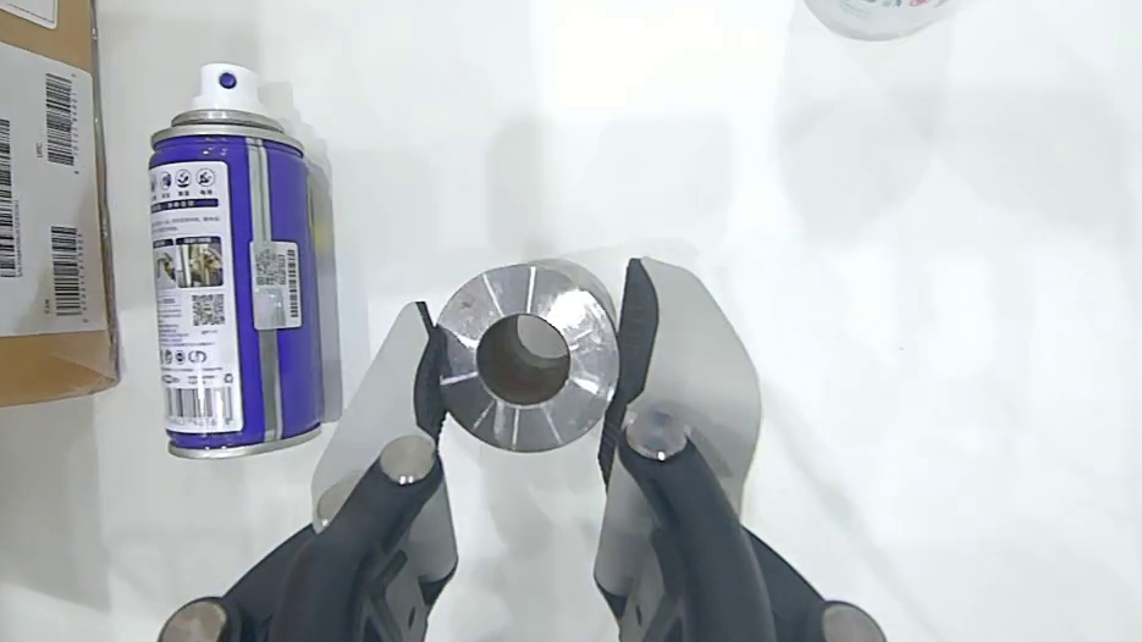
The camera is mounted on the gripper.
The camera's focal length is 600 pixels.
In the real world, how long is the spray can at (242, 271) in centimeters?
11.7
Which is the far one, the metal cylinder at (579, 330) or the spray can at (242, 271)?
spray can
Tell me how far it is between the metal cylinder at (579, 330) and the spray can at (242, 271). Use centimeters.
11.0
